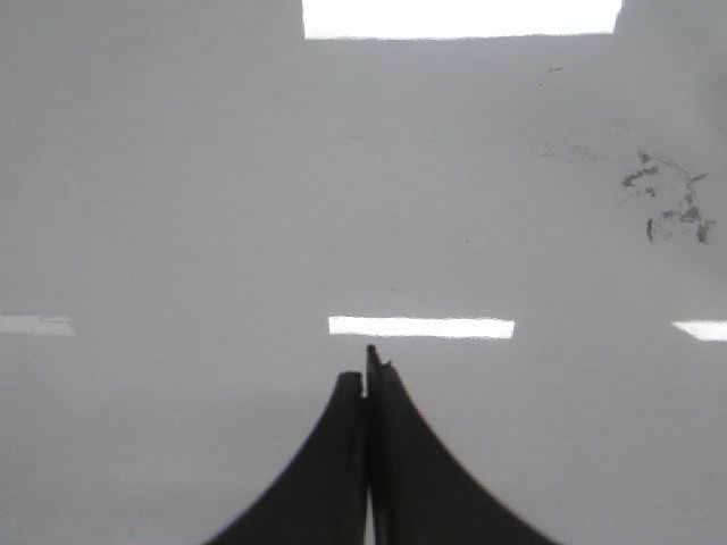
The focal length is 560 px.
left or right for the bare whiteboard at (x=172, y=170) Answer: Left.
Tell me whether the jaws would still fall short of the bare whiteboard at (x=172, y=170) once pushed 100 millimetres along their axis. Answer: Yes.
